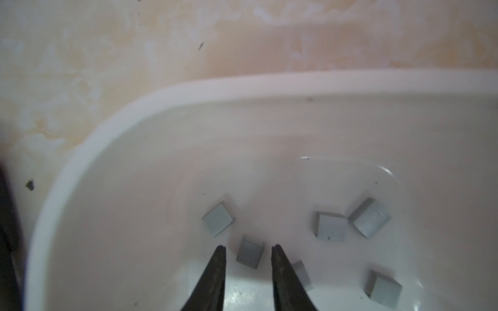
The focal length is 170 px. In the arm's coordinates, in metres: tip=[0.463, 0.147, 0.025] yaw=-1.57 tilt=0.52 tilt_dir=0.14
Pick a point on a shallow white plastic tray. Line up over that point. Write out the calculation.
Shallow white plastic tray: at (286, 145)
Spot straight below the gripper: (246, 248)
Error right in the image: about 0.023 m
Error up in the image: about 0.056 m
Image right, in the arm's axes = (cos(yaw), sin(yaw)) = (cos(-1.57), sin(-1.57)) = (0.001, -1.000)
Image up, in the arm's axes = (-sin(yaw), cos(yaw)) = (1.000, 0.001)
Move = error right * image right + error up * image up = 0.023 * (0.001, -1.000) + 0.056 * (1.000, 0.001) = (0.056, -0.023) m
New position = tip + move = (0.463, 0.147) + (0.056, -0.023) = (0.519, 0.124) m
Length of the move = sqrt(0.056^2 + (-0.023)^2) = 0.061 m
Lined up before moving (within 0.02 m)? 0.061 >= 0.02, so no
